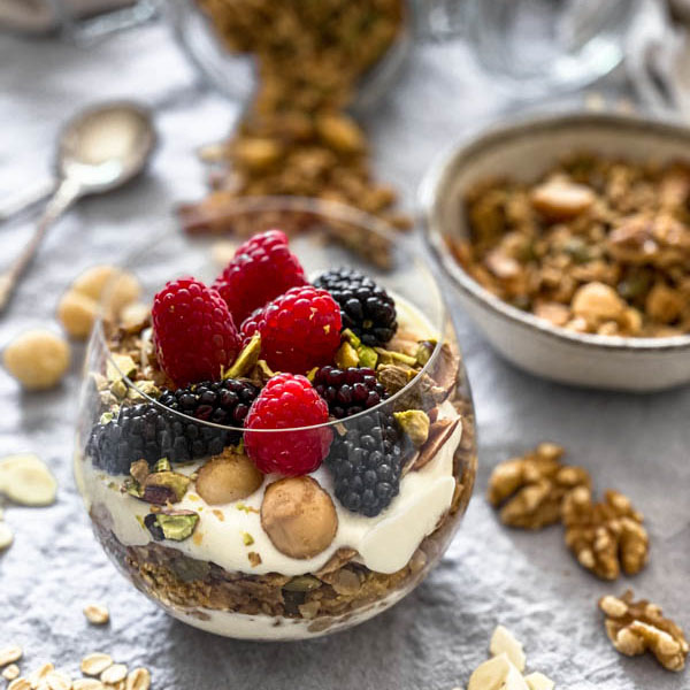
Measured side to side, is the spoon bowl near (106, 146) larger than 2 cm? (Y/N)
Y.
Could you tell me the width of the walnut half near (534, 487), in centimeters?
Approx. 2.5 cm.
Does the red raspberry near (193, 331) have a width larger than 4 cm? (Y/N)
N.
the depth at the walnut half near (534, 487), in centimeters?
Approx. 38.8 cm.
